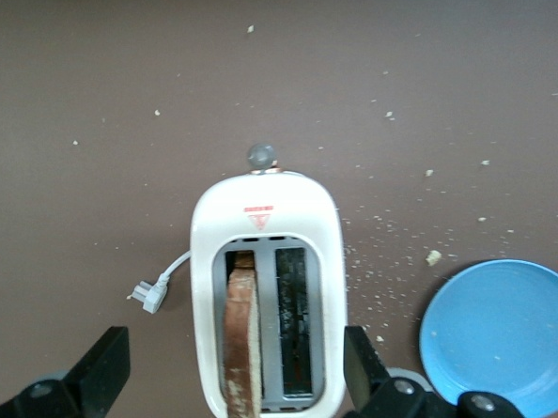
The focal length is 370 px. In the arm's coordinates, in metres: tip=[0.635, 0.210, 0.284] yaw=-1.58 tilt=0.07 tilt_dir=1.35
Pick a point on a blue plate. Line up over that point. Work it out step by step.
Blue plate: at (489, 324)
Going straight down, the gripper lands at: (260, 259)
Gap right in the picture ~ 0.269 m
Gap up in the picture ~ -0.120 m
Picture right, in the arm's axes = (cos(yaw), sin(yaw)) = (cos(-1.58), sin(-1.58)) = (-0.009, -1.000)
Picture up, in the arm's axes = (-sin(yaw), cos(yaw)) = (1.000, -0.009)
Move = gap right * picture right + gap up * picture up = 0.269 * (-0.009, -1.000) + (-0.120) * (1.000, -0.009) = (-0.122, -0.268) m
Target = tip + move = (0.635, 0.210) + (-0.122, -0.268) = (0.513, -0.058) m
Distance to move = sqrt((-0.122)**2 + (-0.268)**2) = 0.294 m
Lined up to begin with (within 0.02 m)? 0.294 >= 0.02, so no
